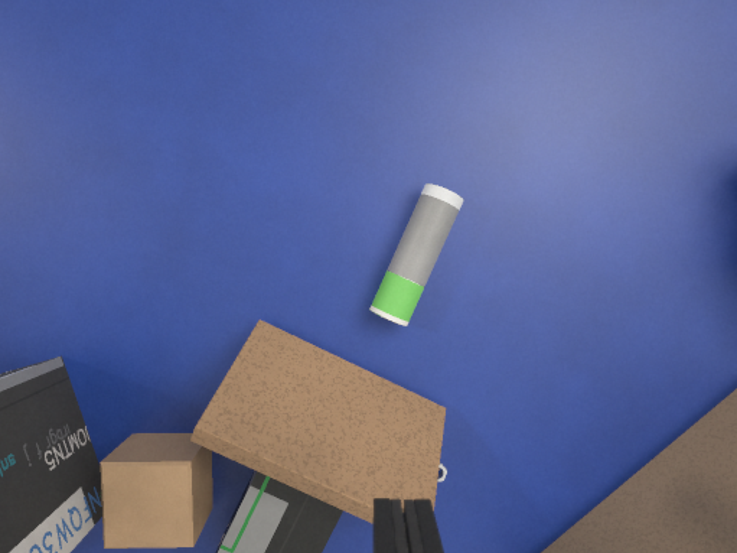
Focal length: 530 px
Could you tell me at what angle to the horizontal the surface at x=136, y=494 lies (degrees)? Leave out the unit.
0
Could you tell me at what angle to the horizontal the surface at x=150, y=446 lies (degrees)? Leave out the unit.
90
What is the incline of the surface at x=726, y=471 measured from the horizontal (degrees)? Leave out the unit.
77
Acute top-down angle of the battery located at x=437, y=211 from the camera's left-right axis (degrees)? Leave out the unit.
66
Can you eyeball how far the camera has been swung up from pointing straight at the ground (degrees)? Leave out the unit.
4
